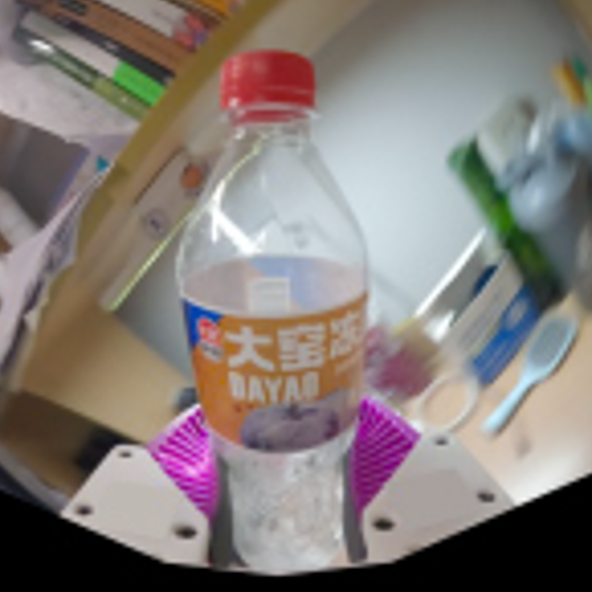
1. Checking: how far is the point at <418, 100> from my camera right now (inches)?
19.3 inches.
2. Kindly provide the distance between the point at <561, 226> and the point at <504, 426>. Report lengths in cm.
24.5 centimetres.
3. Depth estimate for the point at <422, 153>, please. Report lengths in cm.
53.1 centimetres.
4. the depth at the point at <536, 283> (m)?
0.401 metres.
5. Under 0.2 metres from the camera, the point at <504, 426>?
No.
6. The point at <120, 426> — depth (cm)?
50.3 centimetres.
